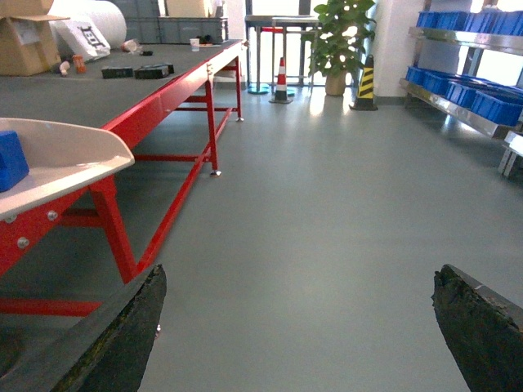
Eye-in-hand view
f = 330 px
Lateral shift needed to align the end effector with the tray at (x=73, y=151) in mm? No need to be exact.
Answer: 207 millimetres to the left
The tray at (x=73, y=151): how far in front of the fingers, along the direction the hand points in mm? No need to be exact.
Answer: about 225 millimetres
